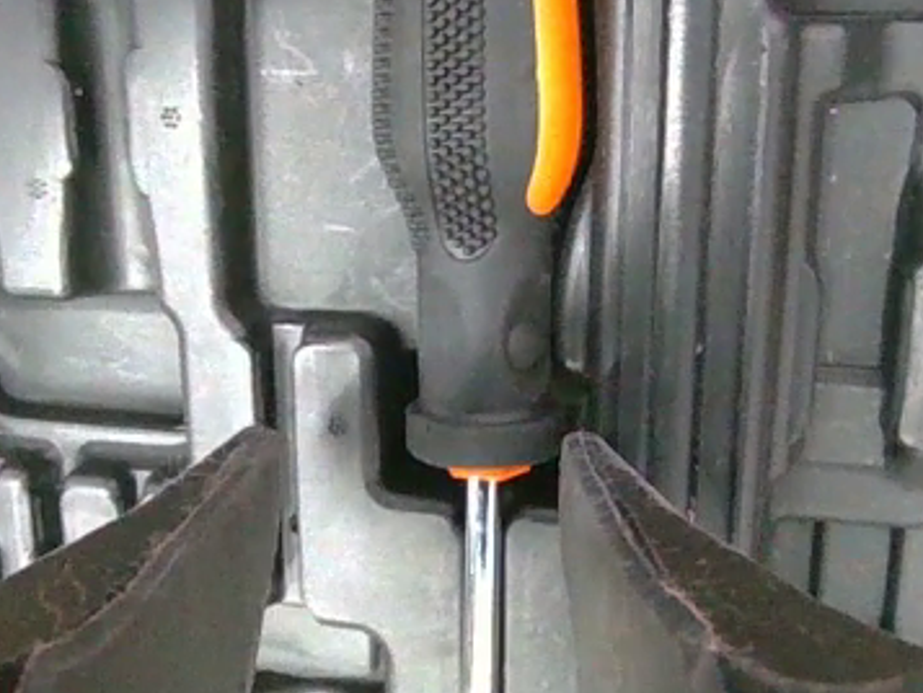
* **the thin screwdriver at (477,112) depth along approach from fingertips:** 3.0 centimeters
